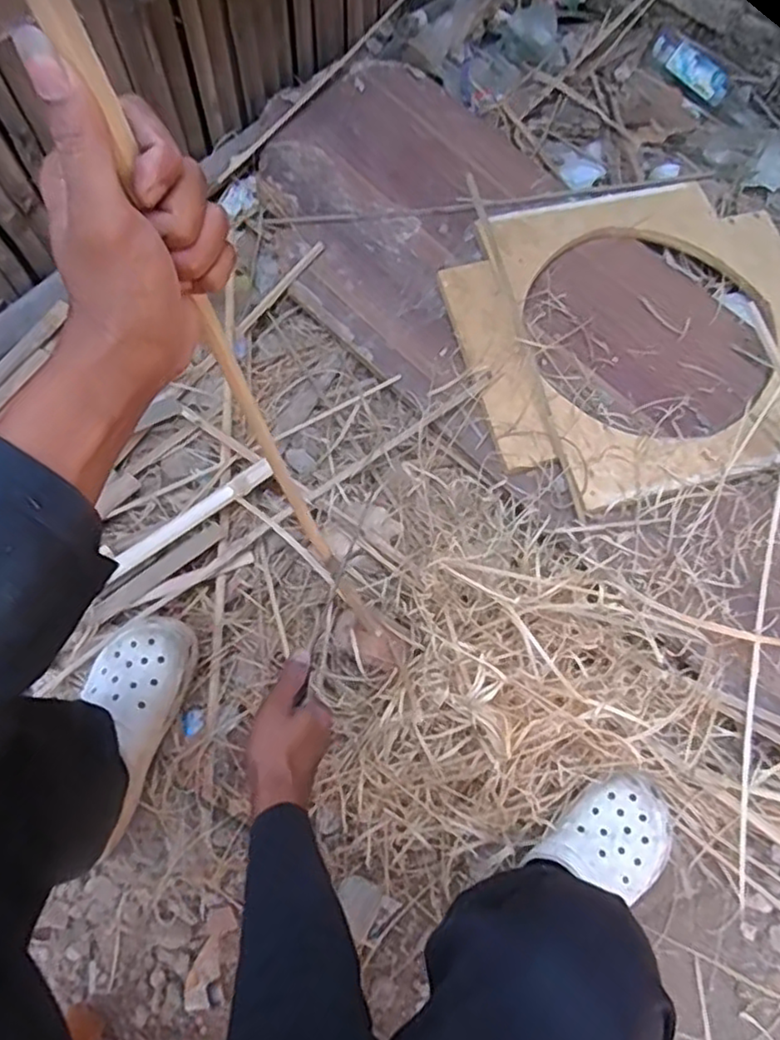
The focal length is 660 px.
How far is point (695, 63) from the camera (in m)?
1.073
